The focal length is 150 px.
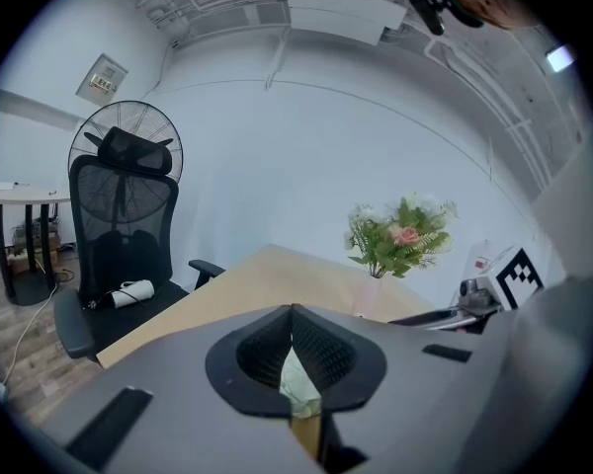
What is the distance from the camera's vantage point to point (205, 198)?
1055 mm

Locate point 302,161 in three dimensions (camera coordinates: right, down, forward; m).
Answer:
(0.048, -0.541, 0.998)

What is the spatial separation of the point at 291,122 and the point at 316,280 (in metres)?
1.130

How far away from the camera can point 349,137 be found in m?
0.966

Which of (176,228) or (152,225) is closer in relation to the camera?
(152,225)

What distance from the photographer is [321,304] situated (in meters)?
0.399

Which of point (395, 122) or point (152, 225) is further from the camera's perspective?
point (395, 122)

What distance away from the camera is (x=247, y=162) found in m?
1.017

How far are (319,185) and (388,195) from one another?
52.5 cm

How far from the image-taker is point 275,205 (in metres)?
1.035

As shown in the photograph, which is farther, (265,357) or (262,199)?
(262,199)

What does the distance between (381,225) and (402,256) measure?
0.279ft

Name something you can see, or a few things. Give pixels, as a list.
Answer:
- pack [299,378]

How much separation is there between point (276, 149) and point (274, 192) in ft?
1.072

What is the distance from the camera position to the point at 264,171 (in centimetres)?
101.7

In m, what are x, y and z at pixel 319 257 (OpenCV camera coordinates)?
(0.166, 0.145, 1.050)

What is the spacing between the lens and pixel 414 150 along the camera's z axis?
94.6 cm

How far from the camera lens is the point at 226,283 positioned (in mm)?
350
